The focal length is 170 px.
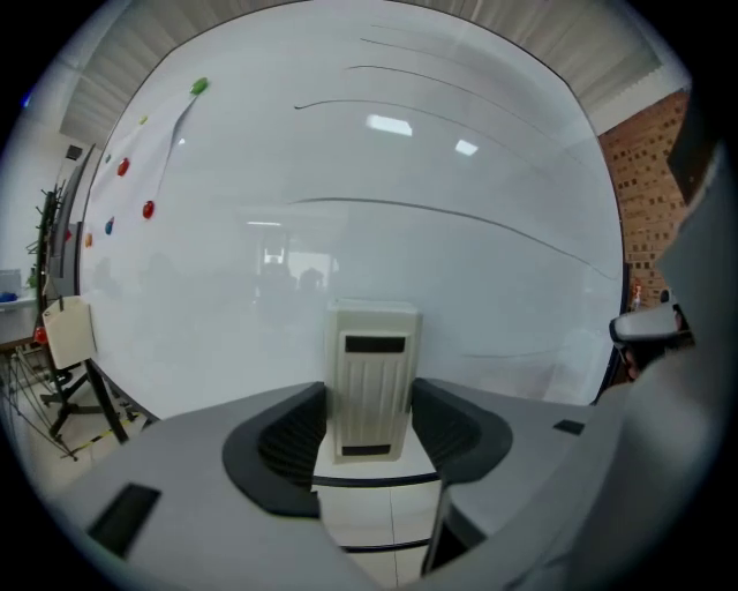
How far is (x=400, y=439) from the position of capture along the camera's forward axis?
9.5 centimetres

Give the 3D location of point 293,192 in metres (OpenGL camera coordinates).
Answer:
(-0.065, 0.088, -0.131)

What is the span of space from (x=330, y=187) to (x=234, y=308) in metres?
0.137

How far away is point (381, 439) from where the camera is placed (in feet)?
0.308

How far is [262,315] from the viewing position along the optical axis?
134 millimetres

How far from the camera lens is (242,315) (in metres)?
0.133

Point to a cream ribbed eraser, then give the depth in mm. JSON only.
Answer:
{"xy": [371, 374], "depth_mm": 90}

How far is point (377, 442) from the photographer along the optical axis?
0.307 ft

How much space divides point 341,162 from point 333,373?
16.8 centimetres

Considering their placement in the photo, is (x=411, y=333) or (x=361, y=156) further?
(x=361, y=156)

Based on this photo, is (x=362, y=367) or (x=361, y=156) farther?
(x=361, y=156)

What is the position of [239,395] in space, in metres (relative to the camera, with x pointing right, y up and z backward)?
(-0.127, -0.099, -0.133)

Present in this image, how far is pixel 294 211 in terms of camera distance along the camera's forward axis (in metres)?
0.126

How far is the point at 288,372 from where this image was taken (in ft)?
0.441

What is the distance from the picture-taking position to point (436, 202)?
0.480 ft

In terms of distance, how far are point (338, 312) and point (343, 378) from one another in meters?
0.036

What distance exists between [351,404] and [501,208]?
0.719 ft
